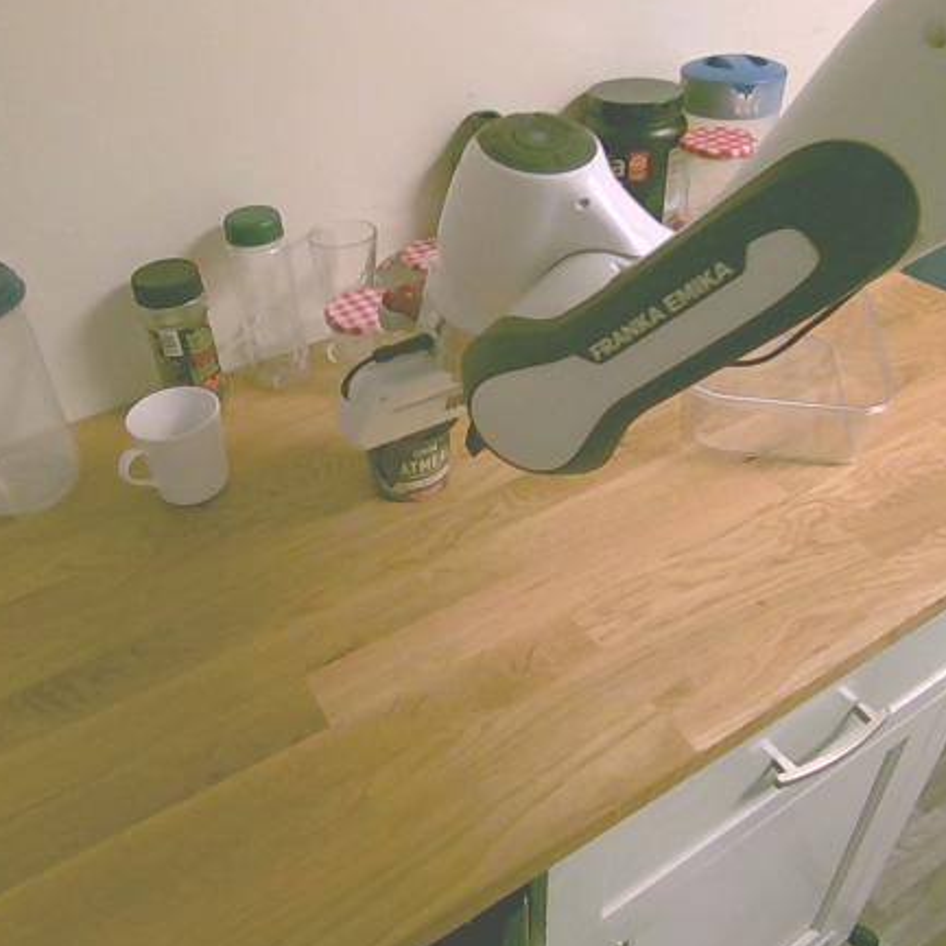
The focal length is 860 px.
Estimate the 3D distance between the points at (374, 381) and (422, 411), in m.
0.06
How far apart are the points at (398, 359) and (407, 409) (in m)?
0.05
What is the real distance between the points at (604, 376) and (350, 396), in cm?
23.5
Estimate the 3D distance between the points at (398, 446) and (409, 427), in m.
0.04
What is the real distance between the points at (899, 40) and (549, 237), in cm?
21.1
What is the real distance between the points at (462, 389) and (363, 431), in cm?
8.3
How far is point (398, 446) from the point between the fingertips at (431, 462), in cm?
8.8
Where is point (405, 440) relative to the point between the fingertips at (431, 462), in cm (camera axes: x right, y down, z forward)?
-2.1, -2.0, -8.6
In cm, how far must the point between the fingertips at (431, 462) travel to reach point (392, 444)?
9.8
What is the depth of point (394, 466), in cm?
71.3
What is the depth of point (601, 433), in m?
0.44
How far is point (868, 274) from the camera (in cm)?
33.8
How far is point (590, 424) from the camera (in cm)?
43.9
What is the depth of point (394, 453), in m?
0.69
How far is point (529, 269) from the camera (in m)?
0.52
